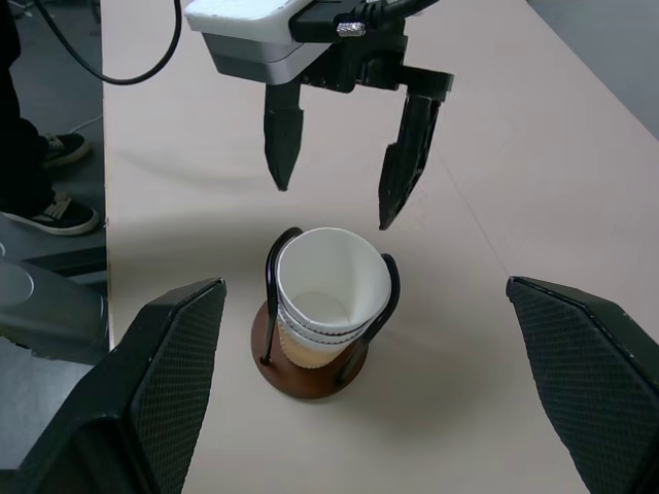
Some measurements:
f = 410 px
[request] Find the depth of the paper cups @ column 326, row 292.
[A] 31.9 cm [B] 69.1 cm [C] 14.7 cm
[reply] A
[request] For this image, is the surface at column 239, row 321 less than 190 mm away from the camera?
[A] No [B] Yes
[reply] A
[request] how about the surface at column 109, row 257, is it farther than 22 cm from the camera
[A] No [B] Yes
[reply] B
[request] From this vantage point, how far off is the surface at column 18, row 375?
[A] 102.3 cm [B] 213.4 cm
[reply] A
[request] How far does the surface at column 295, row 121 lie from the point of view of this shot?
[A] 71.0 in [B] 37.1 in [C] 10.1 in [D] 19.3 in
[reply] C
